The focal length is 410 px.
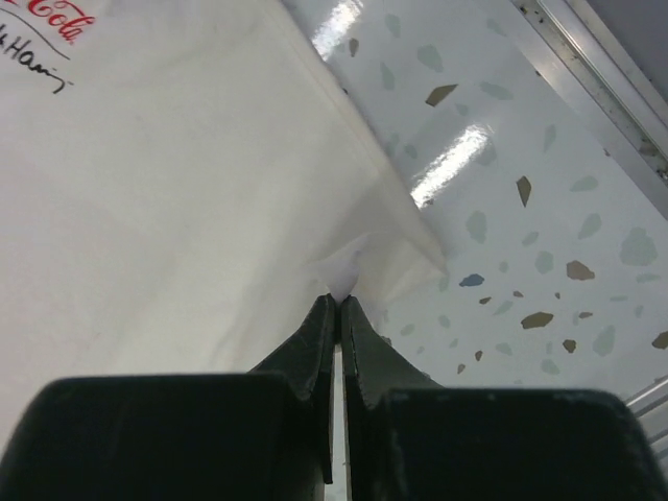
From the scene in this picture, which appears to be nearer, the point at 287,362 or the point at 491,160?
the point at 287,362

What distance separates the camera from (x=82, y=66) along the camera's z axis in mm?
228

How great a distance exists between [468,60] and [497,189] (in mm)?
75

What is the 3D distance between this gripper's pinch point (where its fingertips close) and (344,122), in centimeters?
12.7

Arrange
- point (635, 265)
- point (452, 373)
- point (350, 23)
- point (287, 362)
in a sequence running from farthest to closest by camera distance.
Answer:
point (452, 373), point (635, 265), point (350, 23), point (287, 362)

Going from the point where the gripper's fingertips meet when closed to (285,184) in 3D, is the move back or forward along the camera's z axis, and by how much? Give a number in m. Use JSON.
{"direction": "forward", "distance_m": 0.101}

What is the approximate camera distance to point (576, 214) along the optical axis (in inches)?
9.82

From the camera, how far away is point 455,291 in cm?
27.5

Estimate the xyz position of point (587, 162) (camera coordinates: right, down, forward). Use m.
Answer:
(0.142, -0.055, 0.237)

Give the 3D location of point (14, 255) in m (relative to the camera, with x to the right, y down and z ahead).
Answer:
(-0.226, -0.001, 0.279)

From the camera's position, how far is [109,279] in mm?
283

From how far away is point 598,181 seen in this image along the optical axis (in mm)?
241

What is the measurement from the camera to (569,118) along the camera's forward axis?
22.8 centimetres

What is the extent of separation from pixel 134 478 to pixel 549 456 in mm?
30

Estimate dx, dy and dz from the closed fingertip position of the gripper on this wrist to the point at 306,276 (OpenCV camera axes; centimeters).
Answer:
(-2.3, -0.5, 12.6)

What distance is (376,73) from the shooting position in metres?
0.223

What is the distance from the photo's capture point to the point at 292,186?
0.250 metres

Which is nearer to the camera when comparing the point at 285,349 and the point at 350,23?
the point at 285,349

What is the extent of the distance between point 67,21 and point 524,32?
24.5 centimetres

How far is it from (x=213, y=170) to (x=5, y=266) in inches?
6.72

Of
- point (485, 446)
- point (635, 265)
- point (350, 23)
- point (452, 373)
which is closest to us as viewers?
point (485, 446)

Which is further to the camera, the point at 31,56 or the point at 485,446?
the point at 31,56

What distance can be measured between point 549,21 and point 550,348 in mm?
207

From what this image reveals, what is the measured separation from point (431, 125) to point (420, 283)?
0.330 feet

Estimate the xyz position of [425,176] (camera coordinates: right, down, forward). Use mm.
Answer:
(49, -48, 245)

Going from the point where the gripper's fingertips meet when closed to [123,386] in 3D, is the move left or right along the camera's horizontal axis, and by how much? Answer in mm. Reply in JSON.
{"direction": "left", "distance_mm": 17}

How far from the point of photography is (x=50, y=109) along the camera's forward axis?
238 mm
